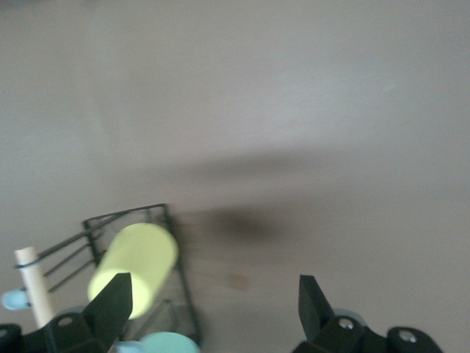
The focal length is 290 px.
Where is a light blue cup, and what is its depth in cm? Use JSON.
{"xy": [13, 299], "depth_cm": 29.0}
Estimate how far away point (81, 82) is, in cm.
39.9
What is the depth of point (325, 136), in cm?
36.9
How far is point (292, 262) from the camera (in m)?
0.399
